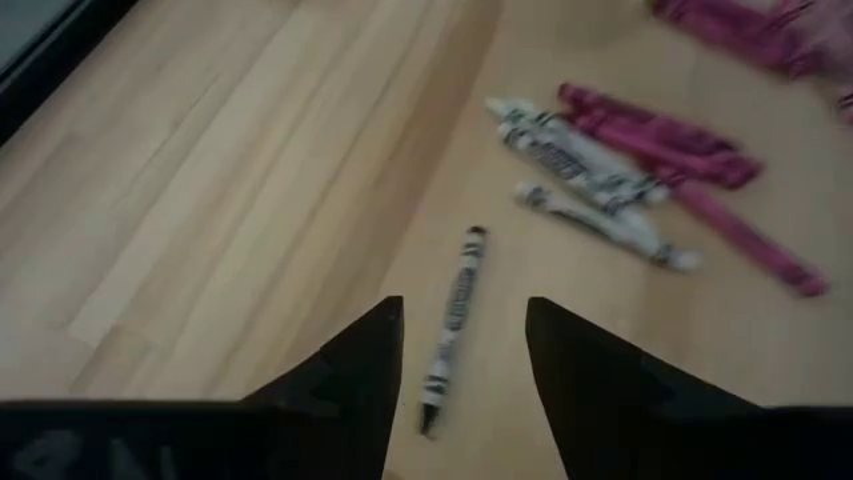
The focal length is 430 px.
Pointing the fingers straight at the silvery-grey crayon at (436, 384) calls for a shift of 0.7 cm left and 5.8 cm down.
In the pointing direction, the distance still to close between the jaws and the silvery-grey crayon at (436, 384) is 4.8 cm.
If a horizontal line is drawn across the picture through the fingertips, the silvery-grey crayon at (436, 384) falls below it.
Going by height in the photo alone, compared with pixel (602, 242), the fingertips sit lower.
